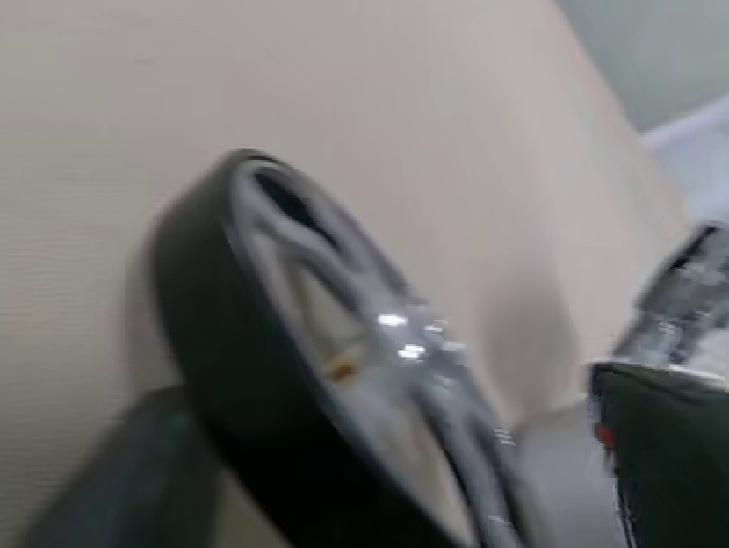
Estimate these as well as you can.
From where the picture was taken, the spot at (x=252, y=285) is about 8.7 cm away.
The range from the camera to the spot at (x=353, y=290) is 14.8 cm.
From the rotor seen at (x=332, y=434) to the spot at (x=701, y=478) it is 4.1 cm.
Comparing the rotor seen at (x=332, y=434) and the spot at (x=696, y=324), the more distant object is the spot at (x=696, y=324).
